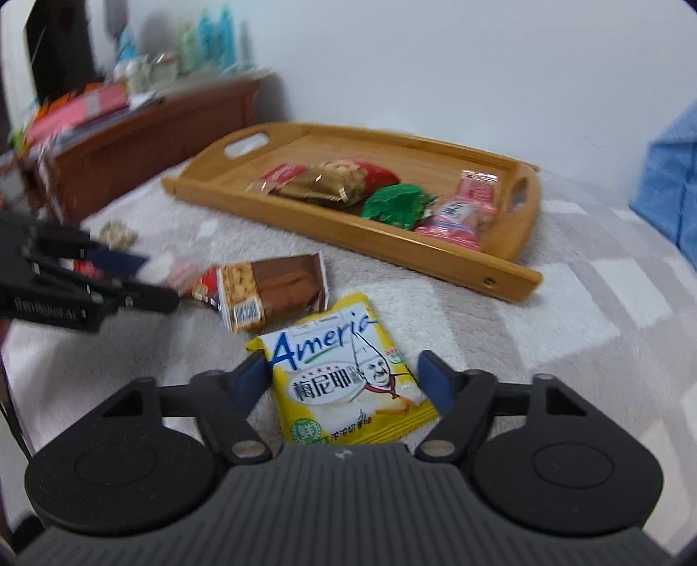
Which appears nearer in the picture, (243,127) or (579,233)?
(579,233)

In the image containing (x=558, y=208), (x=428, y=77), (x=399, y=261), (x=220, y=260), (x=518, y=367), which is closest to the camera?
(x=518, y=367)

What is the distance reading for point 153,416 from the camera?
63 millimetres

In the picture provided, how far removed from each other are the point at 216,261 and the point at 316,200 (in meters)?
0.091

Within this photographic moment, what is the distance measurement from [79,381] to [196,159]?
27.2 centimetres

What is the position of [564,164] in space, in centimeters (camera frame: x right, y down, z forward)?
(40.6, -20.9, 47.4)

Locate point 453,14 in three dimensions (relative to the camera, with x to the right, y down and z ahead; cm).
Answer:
(19.4, -47.0, 41.4)

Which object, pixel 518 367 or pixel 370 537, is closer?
pixel 370 537

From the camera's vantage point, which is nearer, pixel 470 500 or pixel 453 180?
pixel 470 500

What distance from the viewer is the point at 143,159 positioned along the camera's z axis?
0.460 m

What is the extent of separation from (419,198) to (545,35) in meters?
0.476

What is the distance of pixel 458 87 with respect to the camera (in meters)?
0.503

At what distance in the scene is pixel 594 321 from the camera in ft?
0.580

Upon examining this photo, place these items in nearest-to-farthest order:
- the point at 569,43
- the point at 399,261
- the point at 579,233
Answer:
the point at 399,261
the point at 579,233
the point at 569,43

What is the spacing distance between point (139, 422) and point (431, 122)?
0.652 metres

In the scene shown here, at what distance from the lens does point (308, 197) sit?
0.806 ft

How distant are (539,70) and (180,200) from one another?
59.6cm

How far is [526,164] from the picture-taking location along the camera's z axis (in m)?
0.338

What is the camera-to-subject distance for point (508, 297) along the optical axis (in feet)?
0.612

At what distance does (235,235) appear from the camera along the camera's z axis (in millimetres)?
261

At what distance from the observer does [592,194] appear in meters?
0.382

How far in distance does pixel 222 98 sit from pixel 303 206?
48.9 cm

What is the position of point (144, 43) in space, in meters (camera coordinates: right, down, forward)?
(-0.700, -0.821, 0.750)
